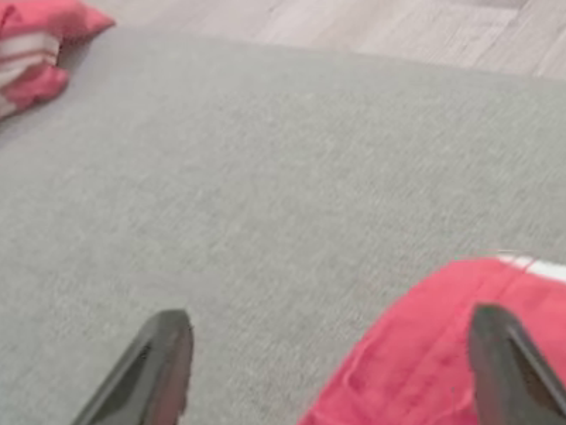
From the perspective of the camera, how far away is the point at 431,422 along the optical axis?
5.54 inches

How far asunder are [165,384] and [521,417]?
0.047 m

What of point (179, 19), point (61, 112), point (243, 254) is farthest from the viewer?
point (179, 19)

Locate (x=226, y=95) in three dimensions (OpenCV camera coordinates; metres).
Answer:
(-0.031, -0.065, 0.401)

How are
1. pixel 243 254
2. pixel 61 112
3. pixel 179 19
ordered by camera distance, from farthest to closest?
1. pixel 179 19
2. pixel 61 112
3. pixel 243 254

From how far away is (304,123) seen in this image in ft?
1.161

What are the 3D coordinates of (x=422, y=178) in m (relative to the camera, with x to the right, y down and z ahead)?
(0.059, -0.014, 0.294)

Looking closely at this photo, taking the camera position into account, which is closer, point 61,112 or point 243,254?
point 243,254

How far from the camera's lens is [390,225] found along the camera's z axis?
27.3cm

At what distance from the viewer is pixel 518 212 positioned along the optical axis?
0.262 metres

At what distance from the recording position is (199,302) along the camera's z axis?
26.5cm

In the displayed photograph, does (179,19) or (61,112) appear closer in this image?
(61,112)

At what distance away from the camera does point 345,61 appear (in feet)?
1.385

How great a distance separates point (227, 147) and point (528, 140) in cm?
14.2

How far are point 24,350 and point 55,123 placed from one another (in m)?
0.187

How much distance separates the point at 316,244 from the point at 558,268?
112 mm

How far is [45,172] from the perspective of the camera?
1.225 ft

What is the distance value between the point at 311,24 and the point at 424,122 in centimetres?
100.4

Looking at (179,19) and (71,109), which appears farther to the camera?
(179,19)

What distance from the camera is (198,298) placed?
266mm

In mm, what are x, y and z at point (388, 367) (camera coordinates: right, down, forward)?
(24, 35, 155)

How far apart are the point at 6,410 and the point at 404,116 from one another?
0.721 ft

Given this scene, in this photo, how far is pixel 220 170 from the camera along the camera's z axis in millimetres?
334
